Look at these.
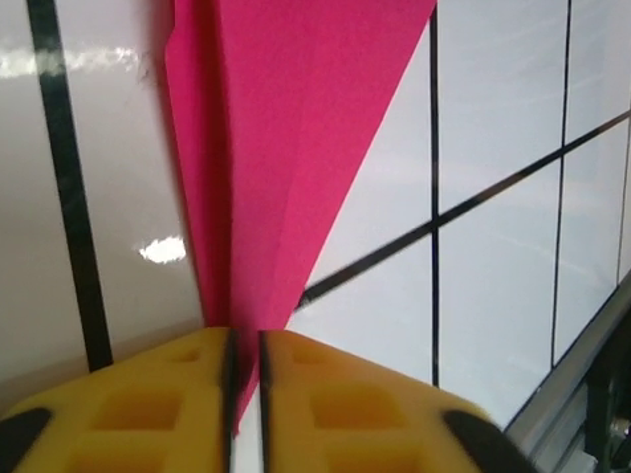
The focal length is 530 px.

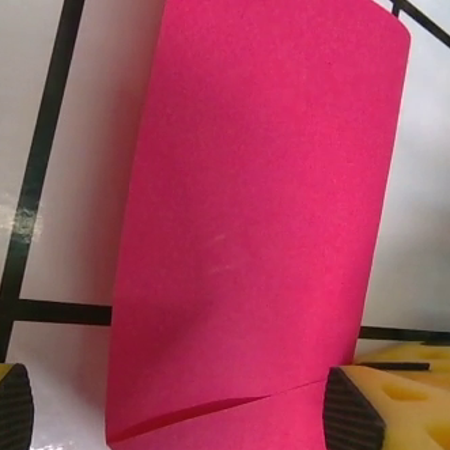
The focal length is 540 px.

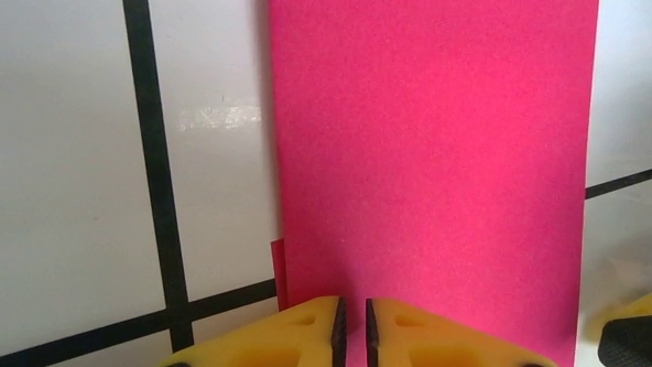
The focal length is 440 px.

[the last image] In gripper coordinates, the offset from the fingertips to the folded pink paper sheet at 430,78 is 1.8 cm right, 4.3 cm up and 3.3 cm forward.
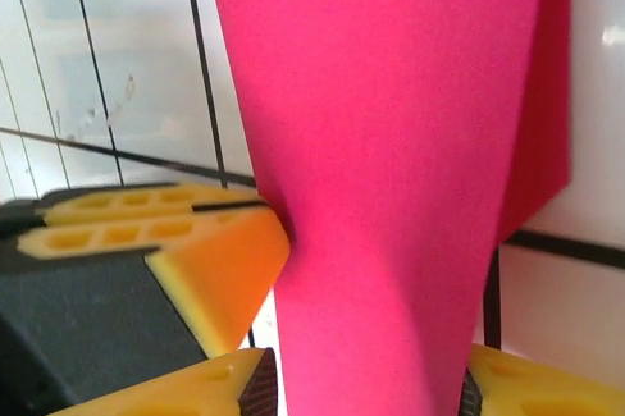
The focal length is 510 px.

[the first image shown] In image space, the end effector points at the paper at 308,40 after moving up.
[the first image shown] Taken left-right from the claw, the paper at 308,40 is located 1.2 cm right.
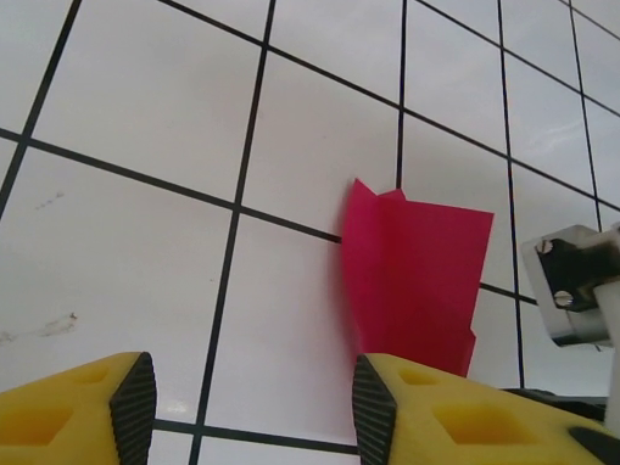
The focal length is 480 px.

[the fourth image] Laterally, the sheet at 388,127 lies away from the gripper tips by 0.6 cm right.
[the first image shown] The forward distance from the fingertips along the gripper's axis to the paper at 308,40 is 3.1 cm.
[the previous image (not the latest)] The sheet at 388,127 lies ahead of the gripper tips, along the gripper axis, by 3.2 cm.
